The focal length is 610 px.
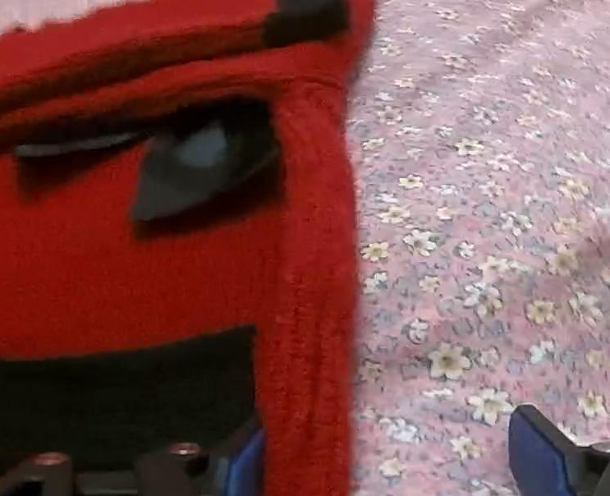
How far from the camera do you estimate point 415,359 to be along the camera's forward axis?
7.02 inches

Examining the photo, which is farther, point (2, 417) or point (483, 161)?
point (483, 161)

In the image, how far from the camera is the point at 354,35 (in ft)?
0.965

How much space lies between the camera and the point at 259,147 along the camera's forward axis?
23.4 centimetres

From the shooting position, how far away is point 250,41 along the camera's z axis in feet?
0.920

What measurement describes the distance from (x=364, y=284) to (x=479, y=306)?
0.131ft

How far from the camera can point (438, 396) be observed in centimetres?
16.9

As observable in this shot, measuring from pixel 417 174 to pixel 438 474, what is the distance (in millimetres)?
129

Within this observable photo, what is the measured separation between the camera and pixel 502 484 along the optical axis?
0.474 ft

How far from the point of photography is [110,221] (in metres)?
0.233

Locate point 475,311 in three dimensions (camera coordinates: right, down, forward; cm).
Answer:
(5.3, 2.0, 18.3)

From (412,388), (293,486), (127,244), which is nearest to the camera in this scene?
(293,486)

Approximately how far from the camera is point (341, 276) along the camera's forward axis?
0.595 ft

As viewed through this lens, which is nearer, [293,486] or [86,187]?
[293,486]

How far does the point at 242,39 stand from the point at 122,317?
14.9 cm

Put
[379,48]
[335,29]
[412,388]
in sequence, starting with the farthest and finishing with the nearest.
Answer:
[379,48] → [335,29] → [412,388]

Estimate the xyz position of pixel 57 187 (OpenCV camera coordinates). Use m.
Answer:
(-0.112, -0.028, 0.258)

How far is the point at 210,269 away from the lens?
0.679 feet

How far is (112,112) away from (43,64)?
5.9cm

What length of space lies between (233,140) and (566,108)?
0.151 metres

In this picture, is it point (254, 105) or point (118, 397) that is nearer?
point (118, 397)

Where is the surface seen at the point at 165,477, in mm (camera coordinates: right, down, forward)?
(-22, 34, 87)

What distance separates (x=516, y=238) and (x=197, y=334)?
11.6 cm
